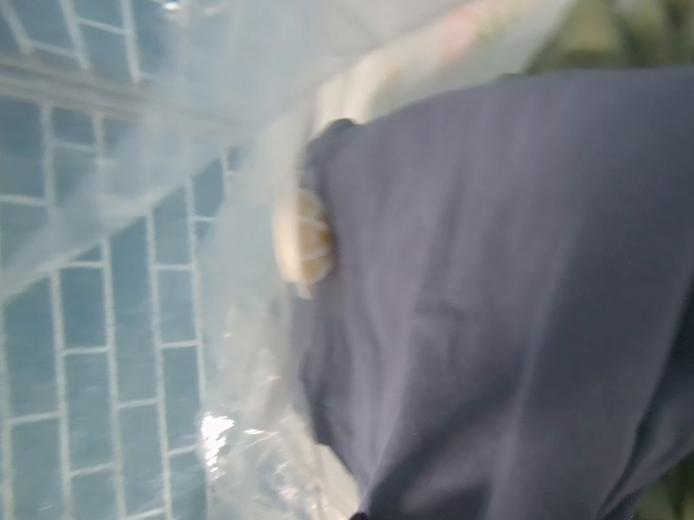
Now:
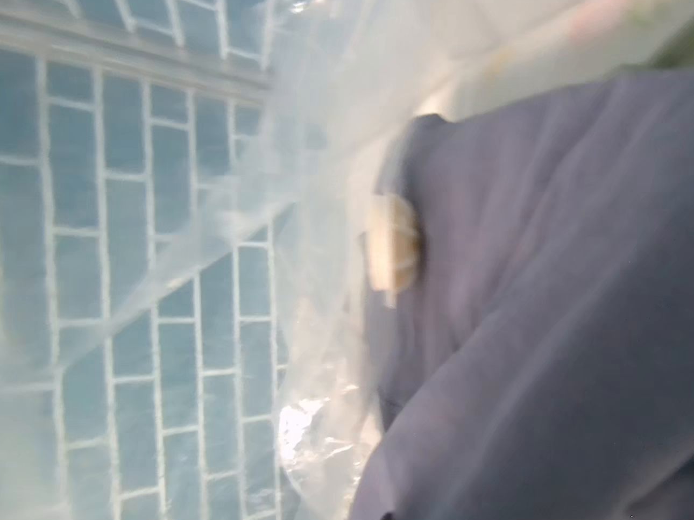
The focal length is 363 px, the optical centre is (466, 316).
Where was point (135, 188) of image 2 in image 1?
[33, 213]
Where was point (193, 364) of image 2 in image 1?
[107, 397]
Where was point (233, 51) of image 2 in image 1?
[145, 75]
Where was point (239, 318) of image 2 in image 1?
[161, 345]
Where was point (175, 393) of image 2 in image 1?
[86, 429]
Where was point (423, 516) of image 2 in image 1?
moved
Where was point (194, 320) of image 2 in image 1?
[107, 349]
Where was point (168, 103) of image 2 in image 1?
[72, 125]
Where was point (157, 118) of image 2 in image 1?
[60, 140]
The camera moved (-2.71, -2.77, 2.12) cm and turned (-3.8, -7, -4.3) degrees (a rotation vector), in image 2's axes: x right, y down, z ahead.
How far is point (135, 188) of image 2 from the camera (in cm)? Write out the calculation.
Same point in image 1: (33, 213)
Lens distortion: small, but non-square pixels can throw off triangulation
Depth by eye: about 41.4 cm
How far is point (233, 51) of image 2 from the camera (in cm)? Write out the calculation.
Same point in image 1: (145, 75)
Lens distortion: small, but non-square pixels can throw off triangulation
Depth by eye: about 41.2 cm
